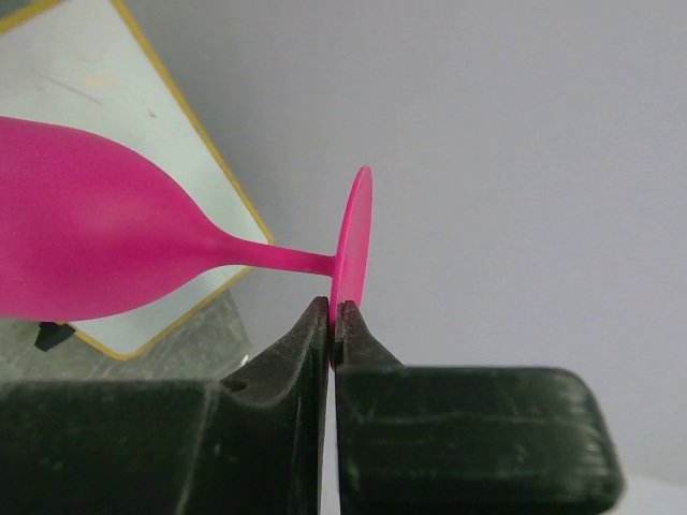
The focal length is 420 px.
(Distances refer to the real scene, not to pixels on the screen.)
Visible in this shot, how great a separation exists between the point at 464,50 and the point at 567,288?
0.24m

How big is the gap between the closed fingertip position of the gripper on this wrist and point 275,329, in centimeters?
52.0

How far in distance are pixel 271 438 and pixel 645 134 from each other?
0.37m

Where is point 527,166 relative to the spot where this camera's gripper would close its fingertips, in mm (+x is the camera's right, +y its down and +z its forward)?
(154, -92, 212)

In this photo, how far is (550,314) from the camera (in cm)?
42.4

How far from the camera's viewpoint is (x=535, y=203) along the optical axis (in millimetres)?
374

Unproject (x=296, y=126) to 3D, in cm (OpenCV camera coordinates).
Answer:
(-5.7, -13.3, 43.6)

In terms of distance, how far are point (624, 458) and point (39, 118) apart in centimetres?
65.7

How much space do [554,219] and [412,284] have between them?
166mm

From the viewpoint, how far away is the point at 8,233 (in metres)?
0.13

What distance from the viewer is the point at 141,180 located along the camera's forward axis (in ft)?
0.49

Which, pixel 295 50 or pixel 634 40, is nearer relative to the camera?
pixel 634 40

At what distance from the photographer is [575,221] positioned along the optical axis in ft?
1.21

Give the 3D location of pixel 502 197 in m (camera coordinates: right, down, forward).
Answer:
(0.138, -0.052, 0.385)

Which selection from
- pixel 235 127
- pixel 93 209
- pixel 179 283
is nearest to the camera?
pixel 93 209

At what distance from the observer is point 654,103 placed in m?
0.30

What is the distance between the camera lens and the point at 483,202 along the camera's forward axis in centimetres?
39.4

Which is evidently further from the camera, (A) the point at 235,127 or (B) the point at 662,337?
(A) the point at 235,127

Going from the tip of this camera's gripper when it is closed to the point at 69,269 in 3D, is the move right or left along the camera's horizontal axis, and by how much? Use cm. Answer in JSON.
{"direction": "left", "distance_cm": 9.0}

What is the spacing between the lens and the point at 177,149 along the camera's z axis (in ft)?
1.22

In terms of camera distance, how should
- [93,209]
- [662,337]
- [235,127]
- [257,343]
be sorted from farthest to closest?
[257,343], [235,127], [662,337], [93,209]

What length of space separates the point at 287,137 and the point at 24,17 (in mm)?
230

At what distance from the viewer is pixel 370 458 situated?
0.03 metres

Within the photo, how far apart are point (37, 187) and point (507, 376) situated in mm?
153

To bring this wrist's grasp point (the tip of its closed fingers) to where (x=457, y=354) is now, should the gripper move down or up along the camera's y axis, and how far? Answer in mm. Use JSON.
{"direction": "down", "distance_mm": 103}

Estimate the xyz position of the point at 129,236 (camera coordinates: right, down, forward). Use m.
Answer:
(-0.075, -0.006, 0.142)

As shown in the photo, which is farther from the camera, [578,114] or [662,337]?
[662,337]
